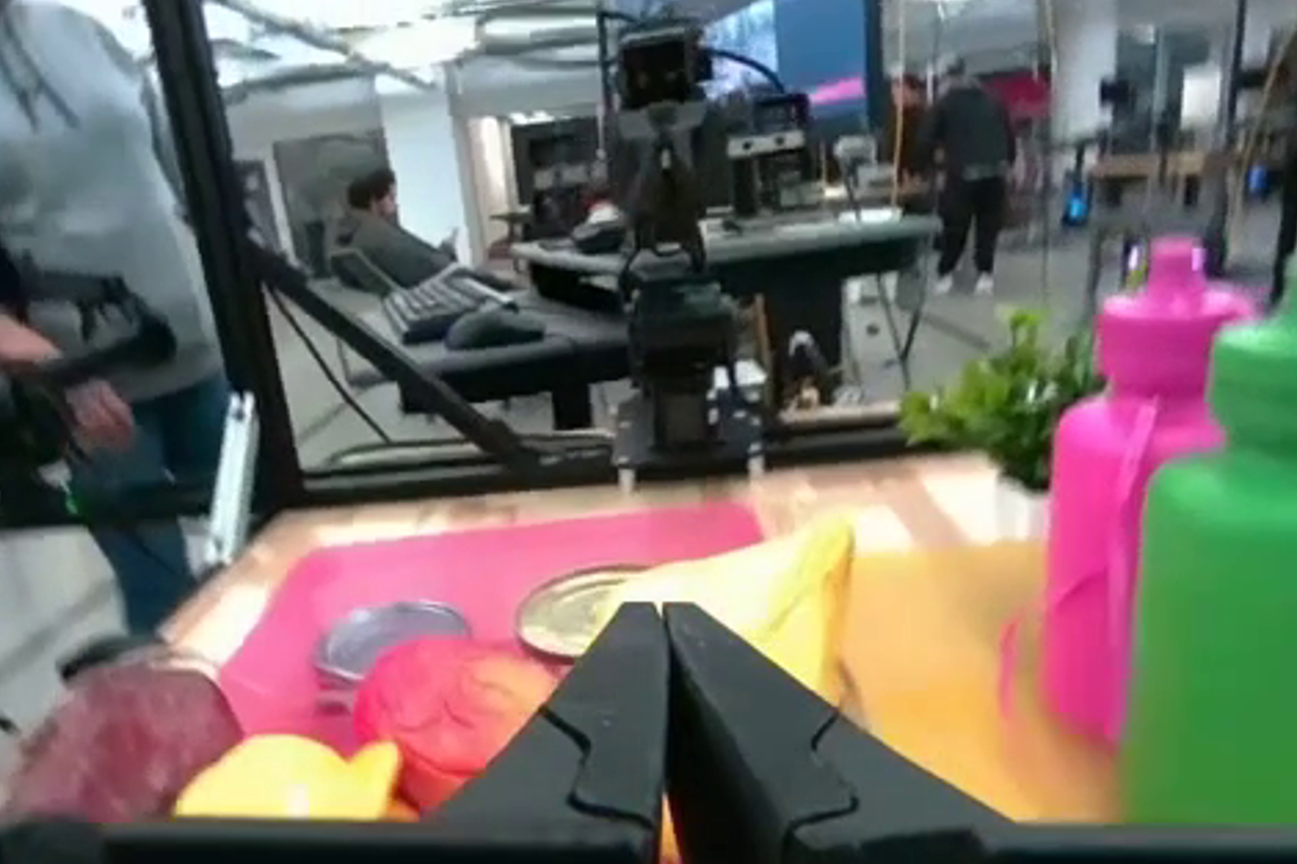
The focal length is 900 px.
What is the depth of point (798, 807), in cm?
6.0
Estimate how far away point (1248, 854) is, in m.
0.035
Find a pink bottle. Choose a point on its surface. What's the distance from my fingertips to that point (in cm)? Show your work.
Where the fingertips would meet: at (661, 636), depth ~ 10.9 cm
Pink bottle: at (1135, 426), depth ~ 33.7 cm
Ahead = object depth - fingertip depth = 33.7 - 10.9 = 22.8 cm
Right of the fingertips ~ 20.2 cm
Down from the fingertips ~ -4.0 cm
Straight-line distance = sqrt(ahead**2 + right**2 + down**2) = sqrt(22.8**2 + 20.2**2 + (-4.0)**2) = 30.7 cm
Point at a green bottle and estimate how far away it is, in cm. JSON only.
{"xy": [1295, 531], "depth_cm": 25.8}
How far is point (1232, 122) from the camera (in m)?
4.550
